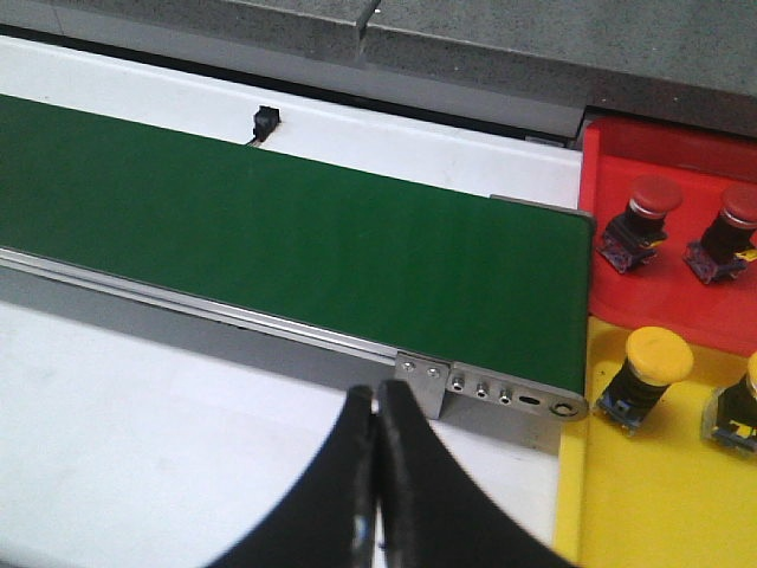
Question: If one arm comes in from the left edge of the photo and another from the right, which arm is farther from the yellow tray at (660, 497), left or right?
Answer: left

Question: Would someone who claims the yellow button at (660, 357) lies left of the image centre be mistaken?
Answer: yes

